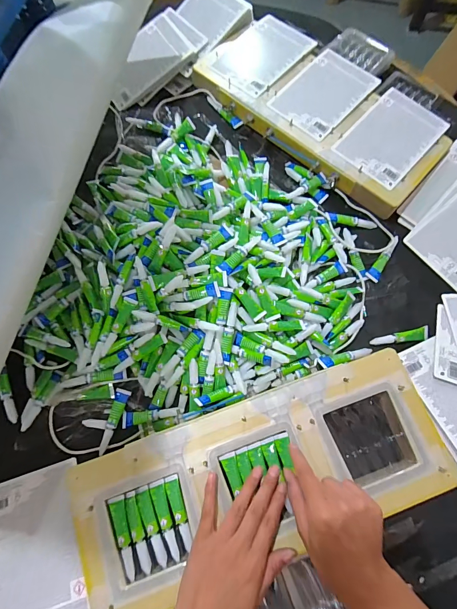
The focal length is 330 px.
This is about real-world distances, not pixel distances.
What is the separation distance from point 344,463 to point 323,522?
94 mm

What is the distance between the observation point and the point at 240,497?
1.169 feet

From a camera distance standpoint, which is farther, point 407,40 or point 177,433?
point 407,40

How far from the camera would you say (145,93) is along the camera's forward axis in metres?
0.586

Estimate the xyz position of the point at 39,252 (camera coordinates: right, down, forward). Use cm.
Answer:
(-20.4, -5.6, 35.2)

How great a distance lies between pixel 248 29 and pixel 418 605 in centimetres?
83.2

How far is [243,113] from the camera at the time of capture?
55.4 centimetres

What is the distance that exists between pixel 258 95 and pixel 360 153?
0.199 metres

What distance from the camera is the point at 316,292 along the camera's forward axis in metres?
0.458

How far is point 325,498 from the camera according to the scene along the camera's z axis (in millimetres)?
316

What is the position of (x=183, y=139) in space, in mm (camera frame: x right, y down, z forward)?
(-77, -281, 556)

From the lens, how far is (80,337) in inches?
17.40

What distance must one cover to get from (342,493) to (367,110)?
21.80 inches

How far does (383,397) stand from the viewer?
40.6 centimetres

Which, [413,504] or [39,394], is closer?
[413,504]

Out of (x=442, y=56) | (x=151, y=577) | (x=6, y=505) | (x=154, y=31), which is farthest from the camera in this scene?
(x=442, y=56)

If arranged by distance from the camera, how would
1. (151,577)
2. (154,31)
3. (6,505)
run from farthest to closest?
(154,31)
(6,505)
(151,577)

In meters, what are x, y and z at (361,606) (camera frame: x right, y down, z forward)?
(0.119, 0.269, 0.291)

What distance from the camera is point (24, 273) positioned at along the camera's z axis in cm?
34.0

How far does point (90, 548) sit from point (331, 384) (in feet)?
1.080

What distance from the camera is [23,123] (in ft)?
1.119

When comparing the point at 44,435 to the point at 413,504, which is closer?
the point at 413,504

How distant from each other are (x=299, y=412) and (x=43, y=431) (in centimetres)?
32.8
